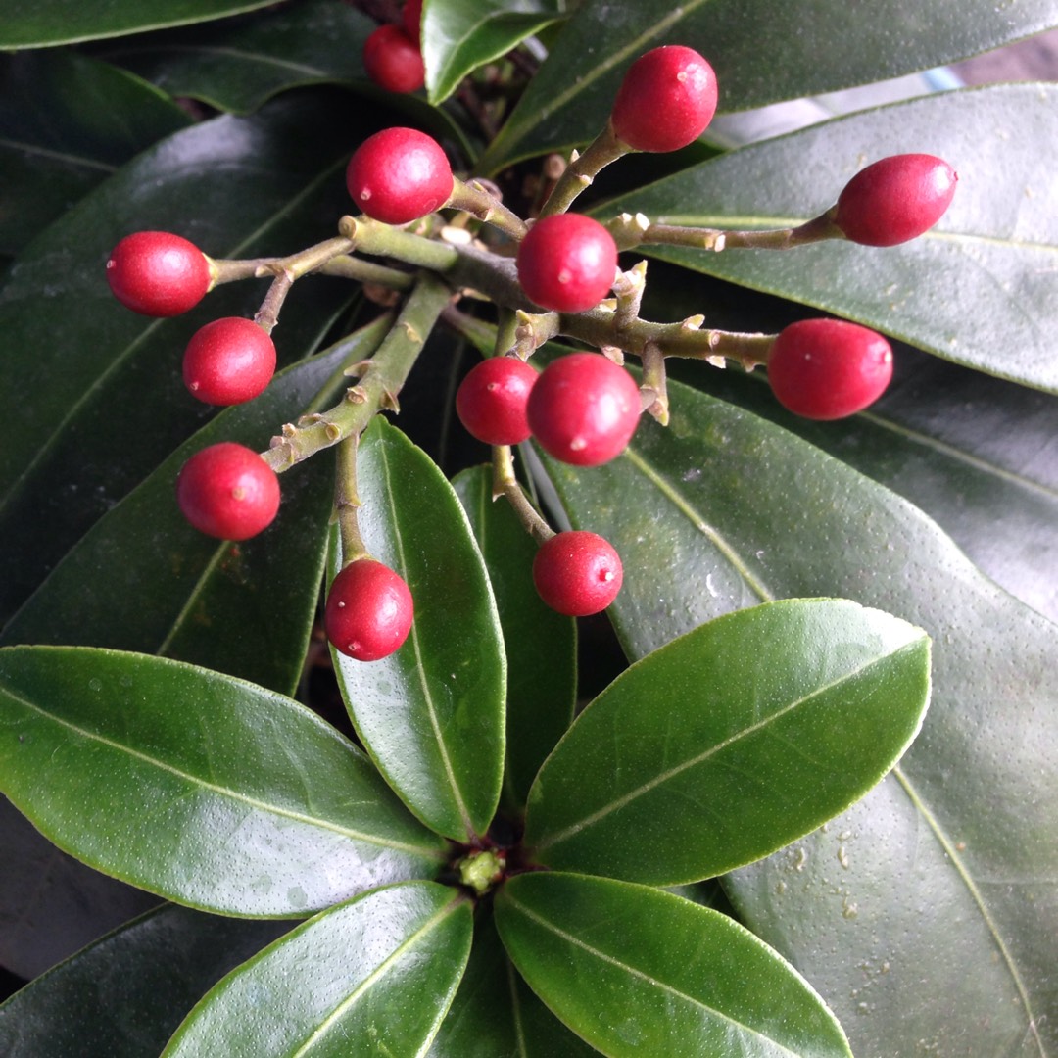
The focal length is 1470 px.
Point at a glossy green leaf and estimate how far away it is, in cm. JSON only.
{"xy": [439, 651], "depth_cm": 13.3}
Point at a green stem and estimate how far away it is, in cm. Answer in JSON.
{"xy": [369, 381], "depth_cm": 13.2}
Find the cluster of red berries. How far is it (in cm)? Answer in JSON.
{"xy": [513, 387], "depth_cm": 11.5}
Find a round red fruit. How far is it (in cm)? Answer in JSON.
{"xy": [895, 199], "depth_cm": 11.3}
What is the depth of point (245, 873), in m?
0.13
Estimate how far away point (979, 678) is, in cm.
14.0
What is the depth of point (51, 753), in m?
0.13
